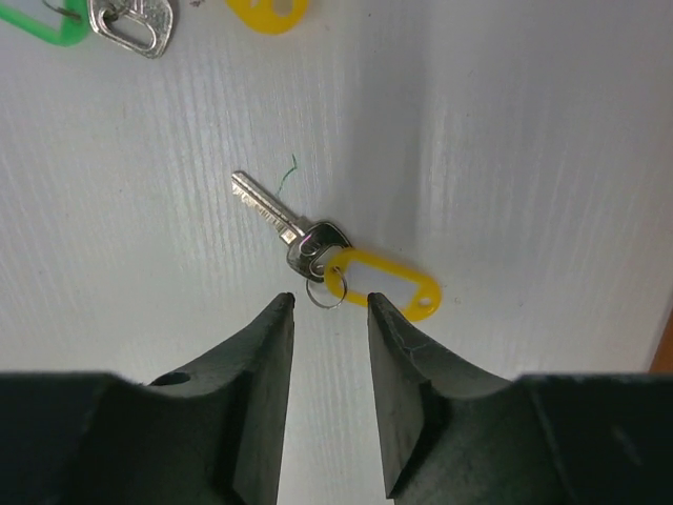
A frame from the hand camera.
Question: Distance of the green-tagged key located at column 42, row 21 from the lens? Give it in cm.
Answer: 12.2 centimetres

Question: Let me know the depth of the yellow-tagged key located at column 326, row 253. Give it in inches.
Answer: 6.1 inches

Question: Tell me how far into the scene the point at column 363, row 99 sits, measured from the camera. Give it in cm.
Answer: 13.0 centimetres

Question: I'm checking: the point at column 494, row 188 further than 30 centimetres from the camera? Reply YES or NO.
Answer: NO

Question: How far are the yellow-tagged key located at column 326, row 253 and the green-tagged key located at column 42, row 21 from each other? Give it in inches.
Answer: 4.5 inches

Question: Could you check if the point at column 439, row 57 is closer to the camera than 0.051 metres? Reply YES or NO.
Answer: NO

